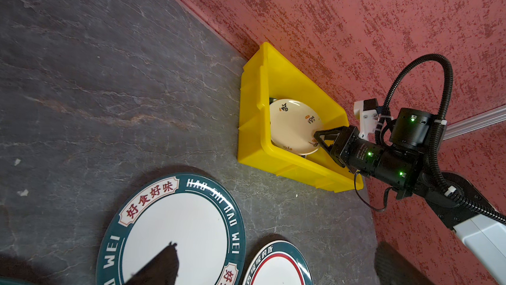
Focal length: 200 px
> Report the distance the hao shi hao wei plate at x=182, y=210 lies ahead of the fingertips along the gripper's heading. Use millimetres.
The hao shi hao wei plate at x=182, y=210 is 147 mm ahead.
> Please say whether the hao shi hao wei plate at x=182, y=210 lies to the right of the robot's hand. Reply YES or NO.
NO.
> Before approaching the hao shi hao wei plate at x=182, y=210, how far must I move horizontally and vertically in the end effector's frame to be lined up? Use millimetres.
To center the hao shi hao wei plate at x=182, y=210 on the tool axis, the gripper moves 132 mm left and 121 mm down.
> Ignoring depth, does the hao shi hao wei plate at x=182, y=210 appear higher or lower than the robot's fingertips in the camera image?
The hao shi hao wei plate at x=182, y=210 is higher in the camera image.
